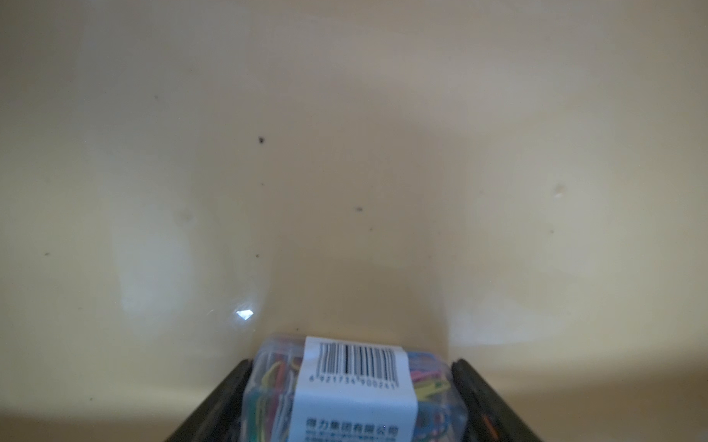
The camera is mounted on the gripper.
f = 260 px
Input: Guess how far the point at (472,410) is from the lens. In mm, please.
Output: Close to 72 mm.
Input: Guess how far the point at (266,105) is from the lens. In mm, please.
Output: Close to 81 mm.
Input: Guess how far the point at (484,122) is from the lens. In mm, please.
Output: Close to 85 mm.
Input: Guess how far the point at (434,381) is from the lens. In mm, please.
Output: Close to 79 mm.
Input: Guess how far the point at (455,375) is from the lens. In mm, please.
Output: Close to 84 mm.
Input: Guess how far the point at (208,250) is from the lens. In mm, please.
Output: Close to 88 mm.
